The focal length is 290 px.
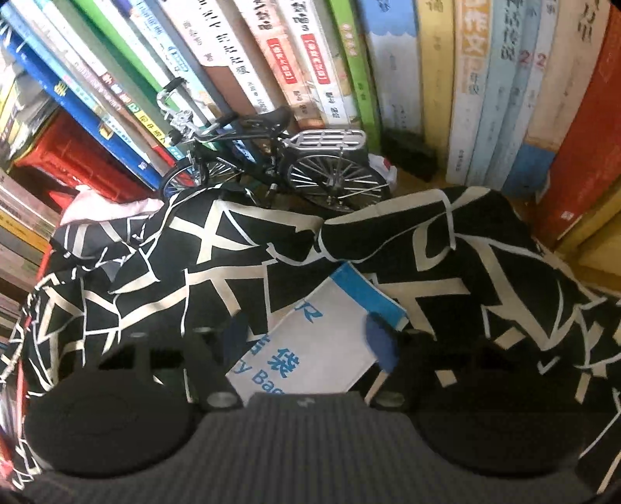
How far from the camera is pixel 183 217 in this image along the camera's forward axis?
198 mm

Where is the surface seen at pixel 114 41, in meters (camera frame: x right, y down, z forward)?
(-0.117, -0.125, 0.110)

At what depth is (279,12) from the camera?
4.03 inches

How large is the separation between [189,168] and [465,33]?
192 mm

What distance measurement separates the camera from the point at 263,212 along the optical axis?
17.3 centimetres

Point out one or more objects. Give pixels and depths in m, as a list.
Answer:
- model bicycle (272, 163): 0.179 m

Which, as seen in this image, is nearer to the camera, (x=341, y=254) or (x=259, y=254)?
(x=341, y=254)

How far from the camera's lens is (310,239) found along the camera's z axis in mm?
169

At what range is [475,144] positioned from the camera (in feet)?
0.48

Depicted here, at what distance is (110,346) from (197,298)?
12.0 cm

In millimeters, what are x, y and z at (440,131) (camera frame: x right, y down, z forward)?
(85, -75, 162)

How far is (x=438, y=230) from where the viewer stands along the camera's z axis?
15.8 cm

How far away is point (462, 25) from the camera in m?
0.09

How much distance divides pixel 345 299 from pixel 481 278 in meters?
0.08

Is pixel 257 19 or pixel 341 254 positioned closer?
pixel 257 19

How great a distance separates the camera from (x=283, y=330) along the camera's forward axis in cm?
17.7

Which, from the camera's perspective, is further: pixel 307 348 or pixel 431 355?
pixel 307 348

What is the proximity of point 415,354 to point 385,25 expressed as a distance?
14.8cm
